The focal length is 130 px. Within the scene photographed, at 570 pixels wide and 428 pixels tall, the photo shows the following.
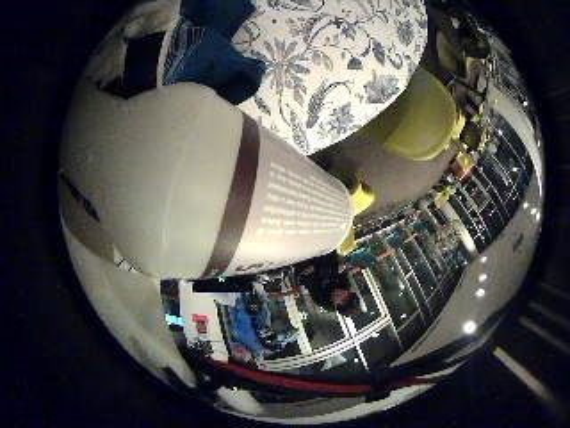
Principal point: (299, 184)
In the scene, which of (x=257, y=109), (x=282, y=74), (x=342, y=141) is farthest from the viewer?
(x=342, y=141)

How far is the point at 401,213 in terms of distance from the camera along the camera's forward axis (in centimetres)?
334.4

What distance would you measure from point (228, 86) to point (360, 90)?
26.8 cm

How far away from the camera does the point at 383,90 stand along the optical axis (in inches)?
10.20

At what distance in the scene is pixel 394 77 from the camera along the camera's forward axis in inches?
9.31

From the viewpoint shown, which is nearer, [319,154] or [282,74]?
[282,74]

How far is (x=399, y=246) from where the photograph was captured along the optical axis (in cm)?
289.4

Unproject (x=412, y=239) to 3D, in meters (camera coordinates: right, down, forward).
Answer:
(3.210, 1.747, 2.989)

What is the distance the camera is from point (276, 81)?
203mm

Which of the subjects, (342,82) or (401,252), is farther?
(401,252)

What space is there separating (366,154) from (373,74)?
4.609 ft

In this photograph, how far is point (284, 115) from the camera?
0.252m

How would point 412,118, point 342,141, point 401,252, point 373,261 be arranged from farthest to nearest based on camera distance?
point 401,252
point 373,261
point 342,141
point 412,118

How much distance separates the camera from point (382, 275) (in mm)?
2844

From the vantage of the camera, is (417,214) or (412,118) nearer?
(412,118)

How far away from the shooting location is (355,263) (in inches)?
88.53

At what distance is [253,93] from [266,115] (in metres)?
0.104

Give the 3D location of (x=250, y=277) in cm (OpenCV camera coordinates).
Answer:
(-36.8, 68.7, 77.8)

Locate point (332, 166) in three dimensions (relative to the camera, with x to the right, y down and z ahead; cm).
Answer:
(33.7, -15.0, 149.2)

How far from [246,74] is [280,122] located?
0.501ft

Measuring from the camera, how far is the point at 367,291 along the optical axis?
8.446 feet

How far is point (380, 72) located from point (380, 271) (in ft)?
14.313

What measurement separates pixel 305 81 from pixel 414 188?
3.622m
